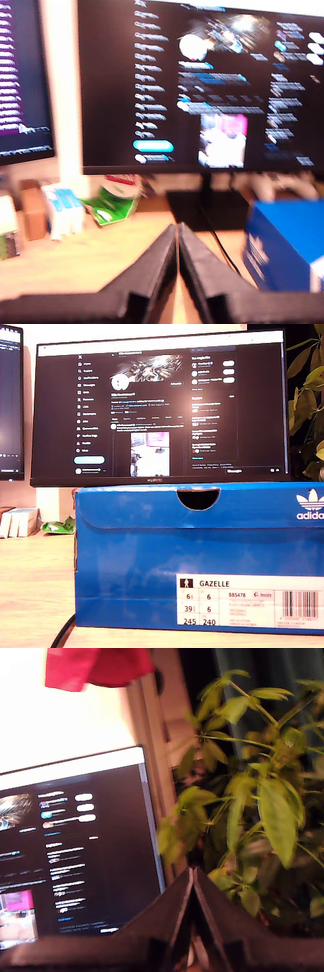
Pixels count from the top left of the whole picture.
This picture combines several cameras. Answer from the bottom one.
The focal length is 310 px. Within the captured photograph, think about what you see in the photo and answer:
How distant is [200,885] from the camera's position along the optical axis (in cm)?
11.0

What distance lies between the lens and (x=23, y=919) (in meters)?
0.57

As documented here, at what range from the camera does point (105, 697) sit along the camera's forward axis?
1.915 feet

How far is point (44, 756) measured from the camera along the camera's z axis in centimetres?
59.4

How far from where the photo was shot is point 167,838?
1.725ft

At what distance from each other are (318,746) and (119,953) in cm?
54.6

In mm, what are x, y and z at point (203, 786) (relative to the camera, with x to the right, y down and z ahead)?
(86, -50, 631)

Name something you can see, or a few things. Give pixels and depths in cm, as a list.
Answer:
- leafy green plant (271, 811): 39.4 cm
- large monitor (63, 851): 55.2 cm
- red cloth (97, 664): 55.0 cm

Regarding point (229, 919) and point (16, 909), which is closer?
point (229, 919)

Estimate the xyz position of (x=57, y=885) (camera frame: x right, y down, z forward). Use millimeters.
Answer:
(-181, 132, 554)

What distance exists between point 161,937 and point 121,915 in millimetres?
484

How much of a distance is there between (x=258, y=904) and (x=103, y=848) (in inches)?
10.61

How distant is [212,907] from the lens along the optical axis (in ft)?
0.30

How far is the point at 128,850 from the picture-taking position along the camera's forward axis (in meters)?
0.53

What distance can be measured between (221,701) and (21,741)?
0.38 m

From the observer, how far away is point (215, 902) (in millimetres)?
96

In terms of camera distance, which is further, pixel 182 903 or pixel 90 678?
pixel 90 678

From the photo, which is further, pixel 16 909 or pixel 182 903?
pixel 16 909
